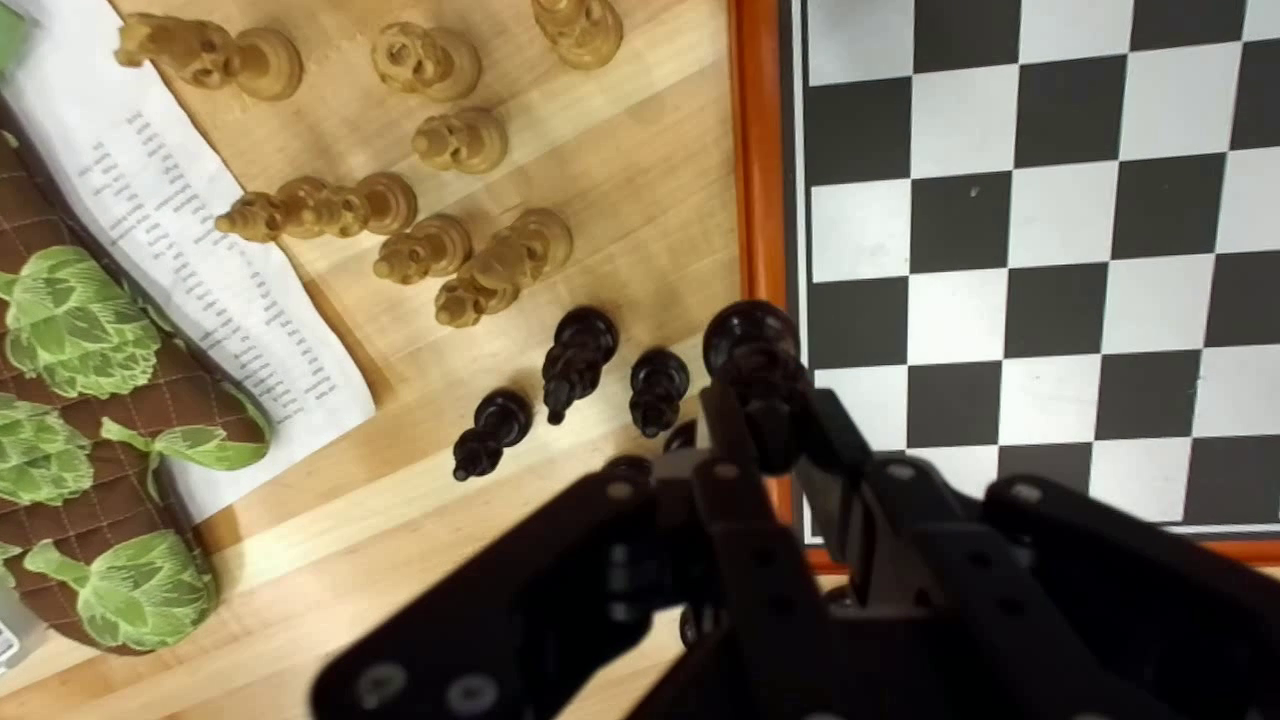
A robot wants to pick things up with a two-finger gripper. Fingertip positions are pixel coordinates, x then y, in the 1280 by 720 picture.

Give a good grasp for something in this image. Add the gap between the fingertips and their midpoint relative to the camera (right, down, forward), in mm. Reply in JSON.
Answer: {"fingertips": [[361, 239], [467, 270]], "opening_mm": 47, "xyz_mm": [-95, -44, 310]}

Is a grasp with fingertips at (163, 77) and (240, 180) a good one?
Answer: No

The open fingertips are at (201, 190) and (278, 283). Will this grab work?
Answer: No

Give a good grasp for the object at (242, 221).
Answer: [[254, 163], [284, 265]]

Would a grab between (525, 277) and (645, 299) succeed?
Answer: No

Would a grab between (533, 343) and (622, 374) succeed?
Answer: Yes

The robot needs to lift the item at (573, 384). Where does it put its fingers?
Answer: [[532, 353], [607, 398]]

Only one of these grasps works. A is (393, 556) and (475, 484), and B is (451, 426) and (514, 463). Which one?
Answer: B

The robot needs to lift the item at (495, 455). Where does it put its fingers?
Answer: [[468, 500], [515, 386]]

